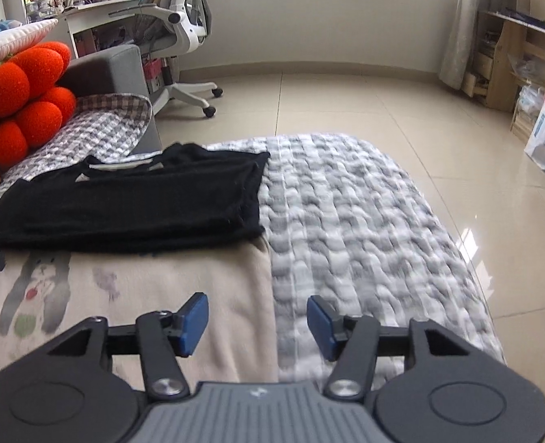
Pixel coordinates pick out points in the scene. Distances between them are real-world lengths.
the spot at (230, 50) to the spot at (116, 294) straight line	2.244 metres
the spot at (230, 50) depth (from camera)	2.009 metres
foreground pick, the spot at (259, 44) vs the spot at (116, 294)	The spot at (116, 294)
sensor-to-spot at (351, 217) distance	0.297 metres
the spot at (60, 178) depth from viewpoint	0.375 metres
